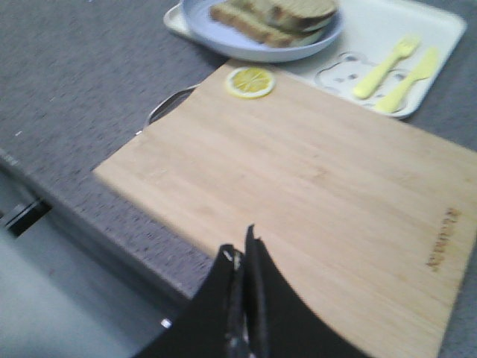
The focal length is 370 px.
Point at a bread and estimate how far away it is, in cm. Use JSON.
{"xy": [226, 13], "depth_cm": 50.7}
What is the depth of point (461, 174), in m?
0.360
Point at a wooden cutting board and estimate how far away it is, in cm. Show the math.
Position in the image: (360, 201)
Endpoints: (138, 135), (464, 271)
Apparent size = sqrt((464 - 138)^2 + (271 - 135)^2) = 353 px
Physical size: about 32.4 cm
Depth = focal length * physical size / apparent size = 370 * 32.4 / 353 = 34.0 cm
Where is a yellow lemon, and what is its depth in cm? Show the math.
Position in the image: (247, 82)
Endpoints: (225, 82), (274, 82)
Apparent size = 274 - 225 = 49 px
Physical size: about 6.0 cm
Depth = focal length * physical size / apparent size = 370 * 6.0 / 49 = 45.3 cm
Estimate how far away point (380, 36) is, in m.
0.540
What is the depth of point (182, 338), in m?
0.067
